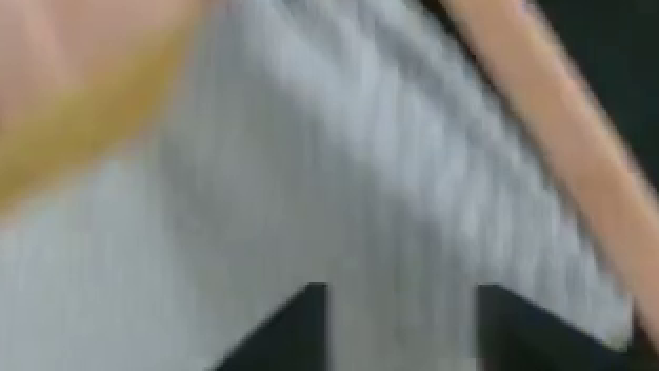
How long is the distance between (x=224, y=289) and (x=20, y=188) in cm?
5.9

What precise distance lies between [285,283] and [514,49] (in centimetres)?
9.1

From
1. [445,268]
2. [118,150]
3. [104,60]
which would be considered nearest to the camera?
[445,268]

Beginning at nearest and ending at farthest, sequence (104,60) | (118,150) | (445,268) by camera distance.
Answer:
1. (445,268)
2. (118,150)
3. (104,60)

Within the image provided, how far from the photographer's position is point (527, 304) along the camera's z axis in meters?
0.10

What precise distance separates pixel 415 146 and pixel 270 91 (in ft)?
0.12

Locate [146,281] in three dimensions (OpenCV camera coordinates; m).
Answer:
(-0.044, 0.023, 0.168)

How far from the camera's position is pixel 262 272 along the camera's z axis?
0.539 ft

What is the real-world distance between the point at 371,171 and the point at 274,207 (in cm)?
2.6

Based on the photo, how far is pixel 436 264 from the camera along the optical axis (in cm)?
14.9

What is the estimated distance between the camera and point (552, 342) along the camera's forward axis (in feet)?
0.27

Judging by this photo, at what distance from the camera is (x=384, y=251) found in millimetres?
153

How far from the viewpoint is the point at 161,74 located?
17.1 cm

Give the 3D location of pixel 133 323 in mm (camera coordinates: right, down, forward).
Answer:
(-47, 33, 166)

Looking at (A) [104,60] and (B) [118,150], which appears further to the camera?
(A) [104,60]

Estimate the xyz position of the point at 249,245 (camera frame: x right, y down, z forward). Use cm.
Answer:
(-1.9, 1.4, 16.5)

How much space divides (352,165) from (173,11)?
0.353 ft

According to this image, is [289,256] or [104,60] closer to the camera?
[289,256]

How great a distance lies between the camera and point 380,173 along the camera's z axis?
0.498 ft

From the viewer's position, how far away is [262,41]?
6.29 inches

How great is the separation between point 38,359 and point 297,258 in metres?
0.07

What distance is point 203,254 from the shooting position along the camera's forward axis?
0.17m
